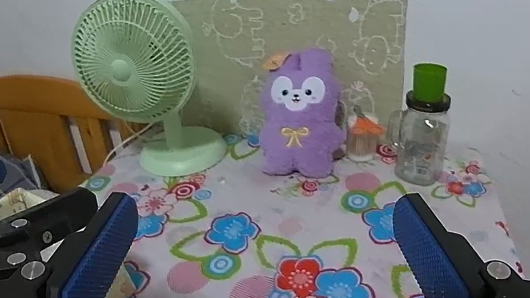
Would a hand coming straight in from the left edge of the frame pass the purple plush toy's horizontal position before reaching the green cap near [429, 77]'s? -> yes
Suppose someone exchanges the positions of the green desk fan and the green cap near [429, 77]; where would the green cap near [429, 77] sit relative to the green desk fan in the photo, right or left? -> left
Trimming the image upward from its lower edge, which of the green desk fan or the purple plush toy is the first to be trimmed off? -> the purple plush toy
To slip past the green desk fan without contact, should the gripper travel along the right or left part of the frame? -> right
